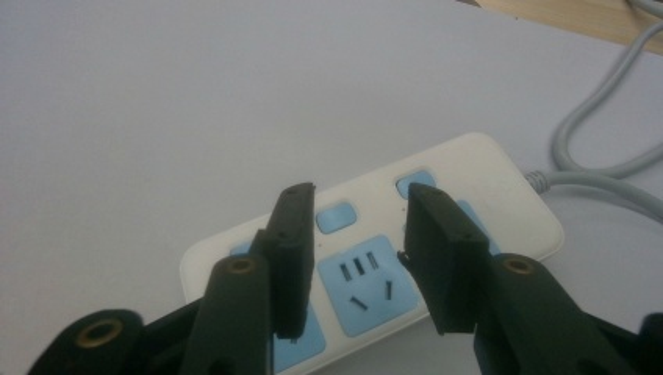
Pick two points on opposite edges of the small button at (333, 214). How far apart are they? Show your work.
Actual span ≈ 1.2 cm
Opposite edges: (330, 207), (341, 229)
Apparent span = sqrt((341 - 330)^2 + (229 - 207)^2) = 25 px
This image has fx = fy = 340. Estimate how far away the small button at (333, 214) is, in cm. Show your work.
Depth = focal length * actual span / apparent span = 340 * 1.2 / 25 = 16.3 cm
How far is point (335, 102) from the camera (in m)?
0.229
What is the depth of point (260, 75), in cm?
24.2
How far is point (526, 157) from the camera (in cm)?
20.5
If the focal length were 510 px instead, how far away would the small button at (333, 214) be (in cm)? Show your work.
Depth = focal length * actual span / apparent span = 510 * 1.2 / 25 = 24.5 cm
